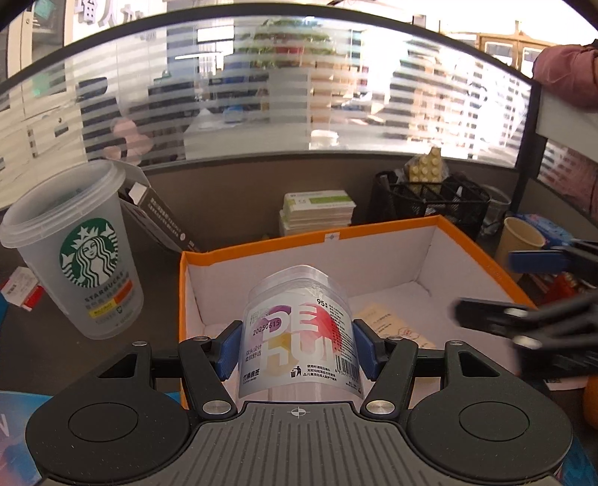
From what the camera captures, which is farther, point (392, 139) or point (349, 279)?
point (392, 139)

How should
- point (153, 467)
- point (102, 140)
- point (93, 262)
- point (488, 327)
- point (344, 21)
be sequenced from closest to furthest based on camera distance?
point (153, 467), point (488, 327), point (93, 262), point (344, 21), point (102, 140)

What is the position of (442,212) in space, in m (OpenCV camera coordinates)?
(0.212, -0.068, 0.374)

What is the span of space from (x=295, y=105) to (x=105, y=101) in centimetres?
26.4

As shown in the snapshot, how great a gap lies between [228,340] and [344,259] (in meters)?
0.20

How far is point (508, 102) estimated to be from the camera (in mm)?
369

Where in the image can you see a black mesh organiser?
[429,197]

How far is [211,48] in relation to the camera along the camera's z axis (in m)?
0.26

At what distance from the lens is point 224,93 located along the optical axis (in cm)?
30.3

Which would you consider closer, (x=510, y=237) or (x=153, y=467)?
(x=153, y=467)

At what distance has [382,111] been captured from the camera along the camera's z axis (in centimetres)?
35.9

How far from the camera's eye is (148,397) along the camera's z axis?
60mm

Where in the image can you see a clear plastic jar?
(299, 336)

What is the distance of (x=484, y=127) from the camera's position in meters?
0.40

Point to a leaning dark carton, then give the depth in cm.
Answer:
[160, 221], 28.5 cm

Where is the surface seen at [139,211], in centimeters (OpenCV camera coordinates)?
(-17.3, -5.0, 26.4)

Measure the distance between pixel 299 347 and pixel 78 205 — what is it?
0.703ft

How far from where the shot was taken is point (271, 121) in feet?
1.12

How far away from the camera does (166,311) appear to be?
30.6cm

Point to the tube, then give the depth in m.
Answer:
(388, 321), 0.276 m

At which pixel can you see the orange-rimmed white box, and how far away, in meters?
(374, 233), 0.279 meters

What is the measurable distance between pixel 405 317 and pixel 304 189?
0.23 meters
